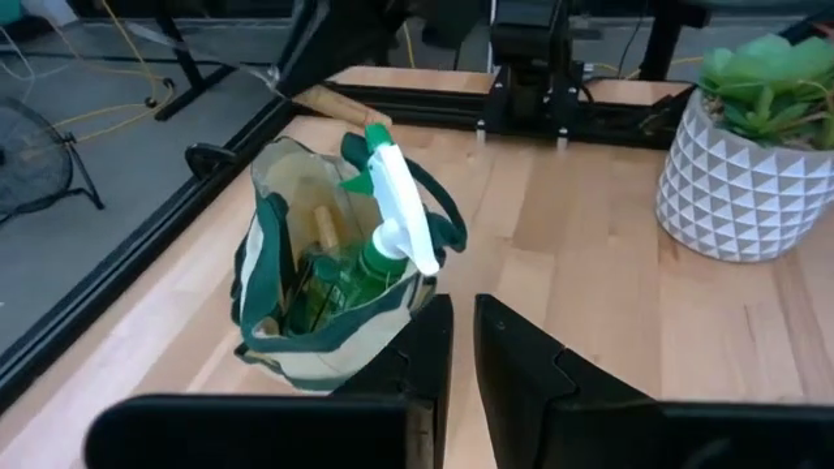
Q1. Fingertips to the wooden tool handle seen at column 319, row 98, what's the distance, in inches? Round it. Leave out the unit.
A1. 8

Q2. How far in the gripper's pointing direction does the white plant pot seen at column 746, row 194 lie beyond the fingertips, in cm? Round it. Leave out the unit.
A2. 23

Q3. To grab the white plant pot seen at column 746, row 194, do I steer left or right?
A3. right

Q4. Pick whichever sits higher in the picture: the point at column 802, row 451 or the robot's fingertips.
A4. the robot's fingertips

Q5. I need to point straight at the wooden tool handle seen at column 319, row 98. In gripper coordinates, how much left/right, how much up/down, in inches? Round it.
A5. left by 3 / up by 2

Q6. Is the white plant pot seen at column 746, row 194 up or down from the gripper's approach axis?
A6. down

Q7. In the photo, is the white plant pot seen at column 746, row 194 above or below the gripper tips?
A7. above

